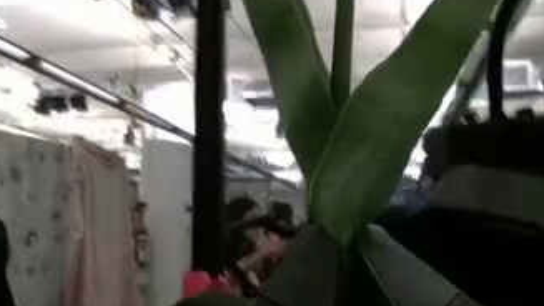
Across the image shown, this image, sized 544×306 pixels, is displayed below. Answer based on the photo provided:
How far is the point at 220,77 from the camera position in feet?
2.336

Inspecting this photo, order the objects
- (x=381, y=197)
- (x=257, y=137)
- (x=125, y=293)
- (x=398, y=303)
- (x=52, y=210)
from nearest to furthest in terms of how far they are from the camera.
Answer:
1. (x=398, y=303)
2. (x=381, y=197)
3. (x=52, y=210)
4. (x=125, y=293)
5. (x=257, y=137)

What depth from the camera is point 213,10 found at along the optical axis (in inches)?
28.42

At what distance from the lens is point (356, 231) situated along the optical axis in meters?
0.102

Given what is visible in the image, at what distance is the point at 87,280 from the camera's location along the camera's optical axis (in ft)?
8.550

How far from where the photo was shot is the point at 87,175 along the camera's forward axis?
2.707 metres

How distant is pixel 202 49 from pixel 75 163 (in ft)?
7.016

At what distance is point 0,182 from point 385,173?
2503mm

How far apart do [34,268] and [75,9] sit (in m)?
1.638

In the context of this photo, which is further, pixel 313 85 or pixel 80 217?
pixel 80 217

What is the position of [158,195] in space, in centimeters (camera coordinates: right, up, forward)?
(-81.6, -30.9, 389.9)

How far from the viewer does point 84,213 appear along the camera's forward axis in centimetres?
265.5

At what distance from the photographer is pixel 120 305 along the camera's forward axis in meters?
2.894

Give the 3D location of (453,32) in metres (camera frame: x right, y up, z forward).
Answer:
(0.038, 0.025, 0.113)

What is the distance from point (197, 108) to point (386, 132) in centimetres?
60.9

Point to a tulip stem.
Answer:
(345, 70)

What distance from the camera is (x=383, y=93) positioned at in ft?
0.355

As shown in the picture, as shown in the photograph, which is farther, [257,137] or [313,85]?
[257,137]
